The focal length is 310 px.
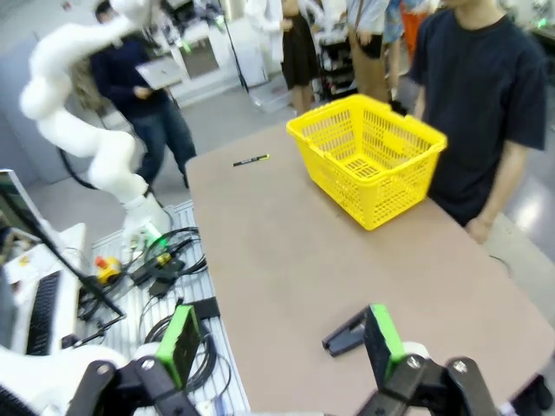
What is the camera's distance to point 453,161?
0.780 m

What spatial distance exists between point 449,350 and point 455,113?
0.583 m

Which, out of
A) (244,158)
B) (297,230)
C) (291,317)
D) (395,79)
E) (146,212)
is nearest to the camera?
(291,317)

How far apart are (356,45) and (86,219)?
2857 millimetres

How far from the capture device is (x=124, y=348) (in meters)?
0.801

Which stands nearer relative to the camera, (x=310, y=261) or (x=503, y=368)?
(x=503, y=368)

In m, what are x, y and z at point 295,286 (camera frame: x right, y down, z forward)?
(0.039, 0.155, 0.678)

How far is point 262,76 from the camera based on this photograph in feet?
13.561

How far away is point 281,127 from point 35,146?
3754mm

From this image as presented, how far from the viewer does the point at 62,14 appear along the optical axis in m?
2.803

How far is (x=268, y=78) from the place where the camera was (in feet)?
13.406

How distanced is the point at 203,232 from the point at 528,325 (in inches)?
33.17

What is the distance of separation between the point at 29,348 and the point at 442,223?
1.298m

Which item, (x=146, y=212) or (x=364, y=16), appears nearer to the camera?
(x=146, y=212)

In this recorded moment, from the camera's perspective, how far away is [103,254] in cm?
113.3

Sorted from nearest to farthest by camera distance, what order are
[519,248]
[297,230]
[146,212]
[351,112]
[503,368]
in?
[503,368]
[297,230]
[351,112]
[146,212]
[519,248]

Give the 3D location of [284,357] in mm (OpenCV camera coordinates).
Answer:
(13, 272, 562)

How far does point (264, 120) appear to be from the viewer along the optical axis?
10.728 feet

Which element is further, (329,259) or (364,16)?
(364,16)

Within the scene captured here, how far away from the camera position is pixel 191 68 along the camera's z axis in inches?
156.26

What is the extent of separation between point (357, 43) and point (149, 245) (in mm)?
1863

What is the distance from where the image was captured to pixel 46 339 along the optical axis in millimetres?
762

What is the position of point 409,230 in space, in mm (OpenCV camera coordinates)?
(317, 34, 710)
